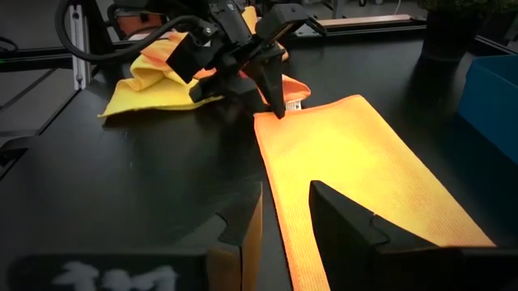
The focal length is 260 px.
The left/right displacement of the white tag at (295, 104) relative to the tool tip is 3.5 cm to the right.
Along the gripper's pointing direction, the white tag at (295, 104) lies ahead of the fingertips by 25.8 cm.
